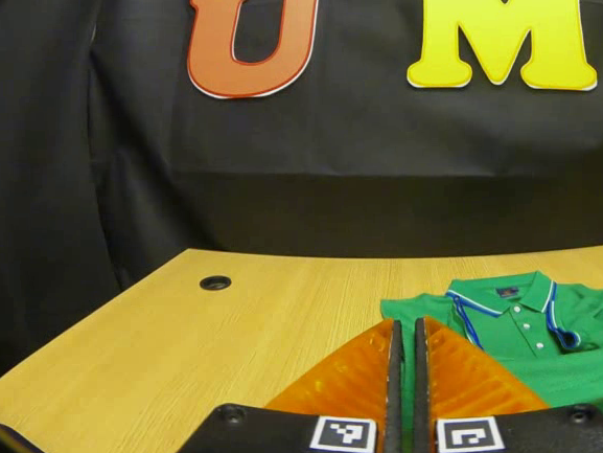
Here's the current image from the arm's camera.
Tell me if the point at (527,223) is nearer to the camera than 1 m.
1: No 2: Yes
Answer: 2
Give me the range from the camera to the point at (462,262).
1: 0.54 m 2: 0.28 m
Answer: 1
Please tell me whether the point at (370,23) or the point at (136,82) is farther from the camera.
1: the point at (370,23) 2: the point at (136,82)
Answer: 2
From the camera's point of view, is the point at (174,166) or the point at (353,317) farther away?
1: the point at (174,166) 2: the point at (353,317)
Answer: 1
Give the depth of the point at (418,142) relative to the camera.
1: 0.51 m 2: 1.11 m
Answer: 1
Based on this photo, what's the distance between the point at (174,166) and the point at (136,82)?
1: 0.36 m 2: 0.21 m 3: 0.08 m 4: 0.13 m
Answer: 2
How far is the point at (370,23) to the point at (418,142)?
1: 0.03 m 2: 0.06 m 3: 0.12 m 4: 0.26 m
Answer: 4
